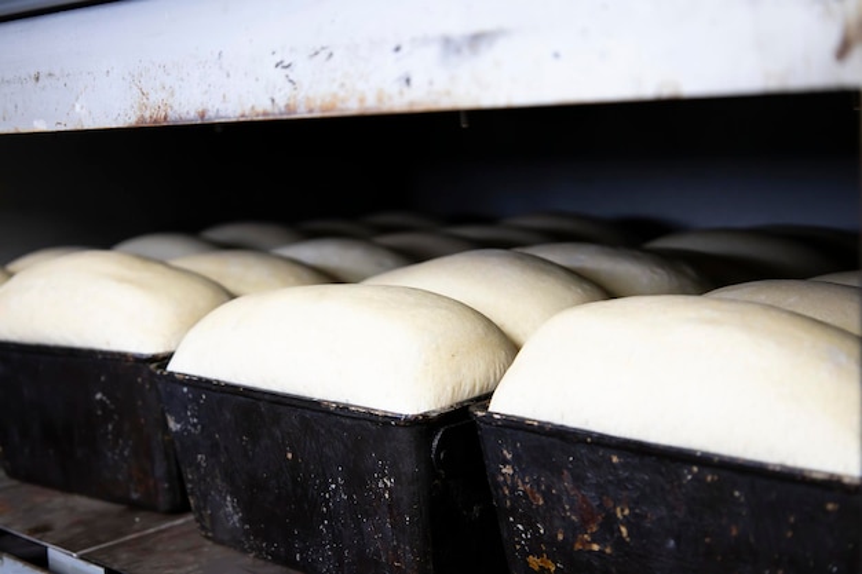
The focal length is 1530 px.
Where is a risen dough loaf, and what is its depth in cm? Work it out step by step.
Pixel: (696, 380)
Opposite edges: (517, 358), (861, 397)
Span in pixels = √((861 − 517)² + (397 − 358)²) = 346 px
True span ≈ 18.0 cm
Depth = focal length × true span / span in pixels = 1530 × 18.0 / 346 = 79.6 cm
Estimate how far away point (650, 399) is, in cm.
79.2
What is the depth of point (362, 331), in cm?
94.0
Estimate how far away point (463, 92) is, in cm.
74.4
